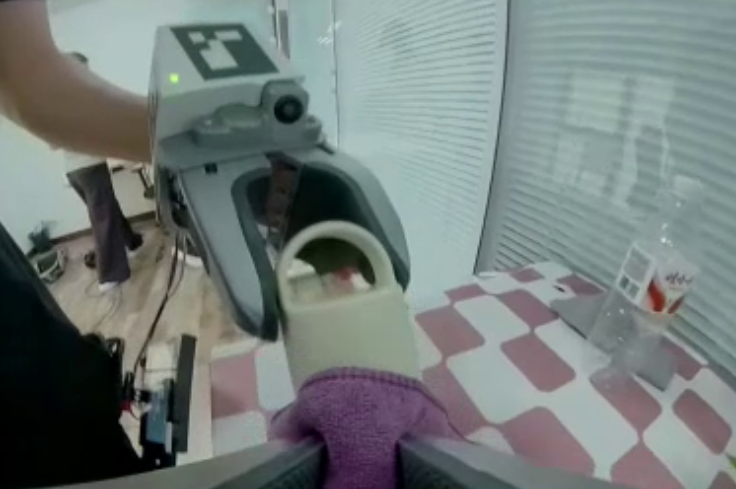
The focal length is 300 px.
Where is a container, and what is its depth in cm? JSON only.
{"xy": [346, 306], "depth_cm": 11.1}
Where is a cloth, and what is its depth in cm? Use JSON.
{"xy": [354, 482], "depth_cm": 9.4}
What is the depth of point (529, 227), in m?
0.59
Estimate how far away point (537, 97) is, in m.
0.48
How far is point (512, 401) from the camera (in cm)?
27.5
